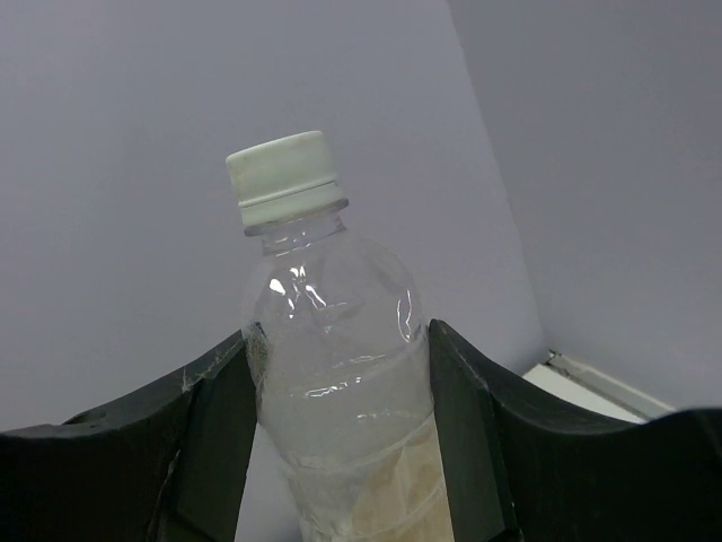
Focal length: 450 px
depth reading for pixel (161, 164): 17 inches
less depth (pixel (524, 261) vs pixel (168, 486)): Pixel (168, 486)
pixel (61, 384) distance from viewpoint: 18 inches
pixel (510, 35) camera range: 21 inches
